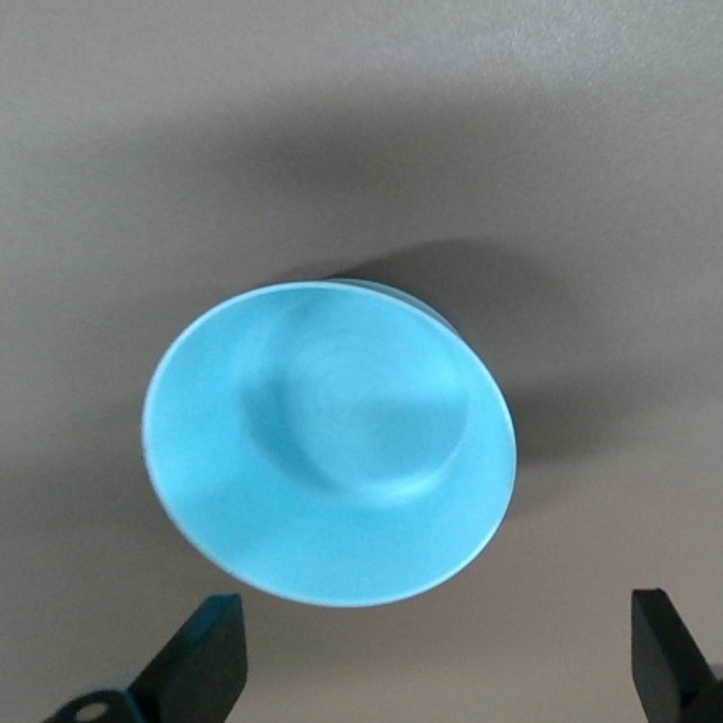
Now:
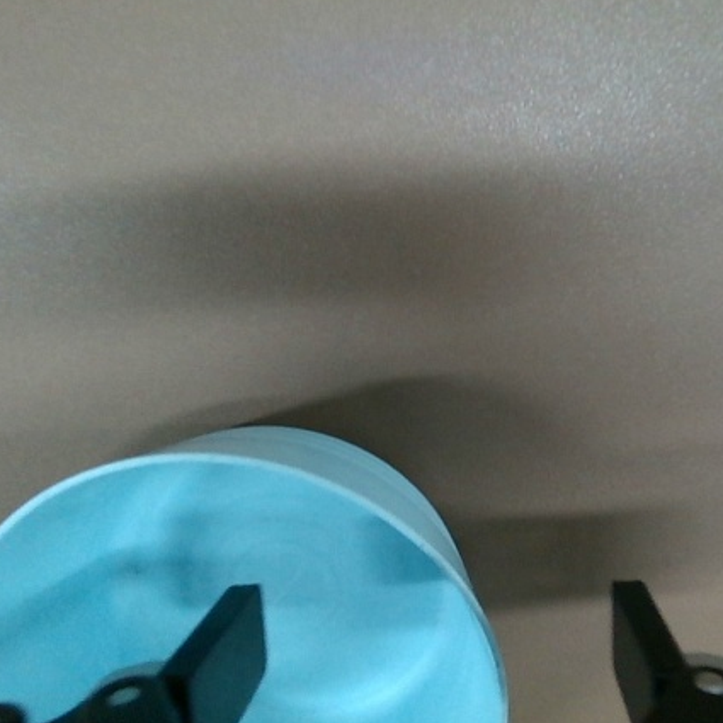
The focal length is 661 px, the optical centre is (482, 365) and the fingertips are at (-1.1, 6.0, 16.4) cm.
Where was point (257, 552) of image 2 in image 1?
[334, 373]
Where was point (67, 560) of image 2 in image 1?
[207, 376]
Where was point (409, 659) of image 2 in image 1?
[443, 454]
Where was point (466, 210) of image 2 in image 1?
[478, 114]
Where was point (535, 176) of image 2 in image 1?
[526, 86]
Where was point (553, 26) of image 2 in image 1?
out of view
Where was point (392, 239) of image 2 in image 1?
[423, 138]
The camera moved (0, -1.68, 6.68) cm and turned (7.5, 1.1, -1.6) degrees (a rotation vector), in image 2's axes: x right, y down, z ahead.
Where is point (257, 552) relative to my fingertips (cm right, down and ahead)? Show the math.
In image 1: (334, 373)
Lens distortion: small
With the camera's turn undone = (334, 373) rotated by (-7.5, -1.1, 1.6) degrees = (318, 456)
Parallax in y = 456 − 552 = -96 px
Pixels from centre = 456 − 365 = 91 px
Depth = (focal length × move down − pixels from centre × move ahead) ÷ parallax = (661 × (-1.68) − 91 × 6.68) ÷ (-96) = (-1110.48 − 607.88) ÷ (-96) = -1718.36 ÷ (-96) = 17.9 cm
Right of the camera = (x − centre x) × depth ÷ focal length = (257 − 482) × 17.9 ÷ 661 = -6.1 cm
Down from the camera = (y − centre y) × depth ÷ focal length = (552 − 365) × 17.9 ÷ 661 = 5.1 cm
From the fingertips = (right, down, depth) − fingertips = (-6.1, 5.1, 17.9) − (-1.1, 6.0, 16.4) = (-5.0, -0.9, 1.5) cm
Between the fingers? no
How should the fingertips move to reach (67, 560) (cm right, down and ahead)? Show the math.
In image 1: (207, 376)
Lens distortion: small
With the camera's turn undone = (207, 376) rotated by (-7.5, -1.1, 1.6) degrees = (188, 456)
Parallax in x = 188 − 67 = 121 px
Pixels from centre = 188 − 482 = -294 px
Depth = (focal length × move right − pixels from centre × move ahead) ÷ parallax = (661 × 0 − (-294) × 6.68) ÷ 121 = (0 − (-1963.92)) ÷ 121 = 1963.92 ÷ 121 = 16.2 cm
Right of the camera ≈ -10.3 cm
Down from the camera ≈ 4.9 cm
From the fingertips = (right, down, depth) − fingertips = (-10.3, 4.9, 16.2) − (-1.1, 6.0, 16.4) = (-9.2, -1.1, -0.2) cm
Between the fingers? no
